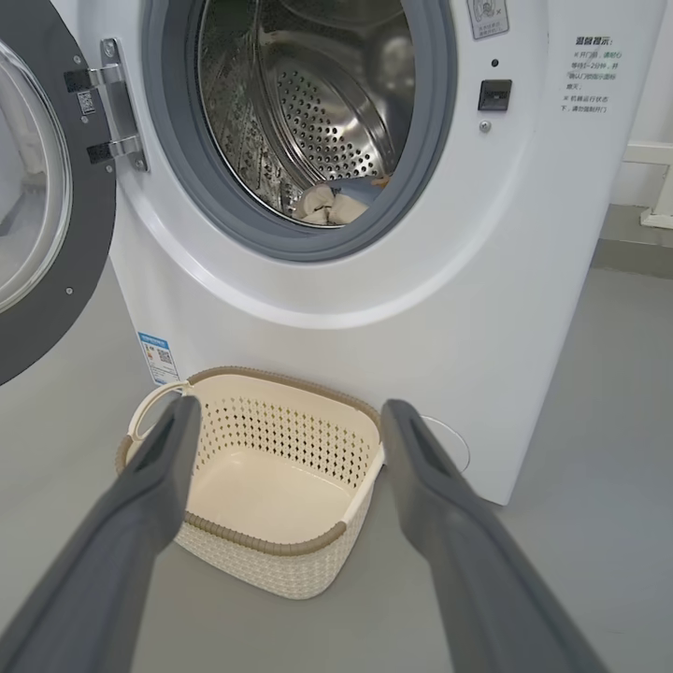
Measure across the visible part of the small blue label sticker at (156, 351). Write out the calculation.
Real span: about 8.7 cm
Edge pixels: (149, 334), (169, 383)
Span in the image = sqrt((169 - 149)^2 + (383 - 334)^2) = 53 px
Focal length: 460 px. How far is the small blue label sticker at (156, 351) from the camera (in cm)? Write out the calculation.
Depth = focal length * real span / span in the image = 460 * 8.7 / 53 = 75.5 cm
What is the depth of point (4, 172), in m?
0.432
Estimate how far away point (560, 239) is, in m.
0.337
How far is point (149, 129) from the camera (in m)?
0.502
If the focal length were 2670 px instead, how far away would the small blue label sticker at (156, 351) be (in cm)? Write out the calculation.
Depth = focal length * real span / span in the image = 2670 * 8.7 / 53 = 438.3 cm
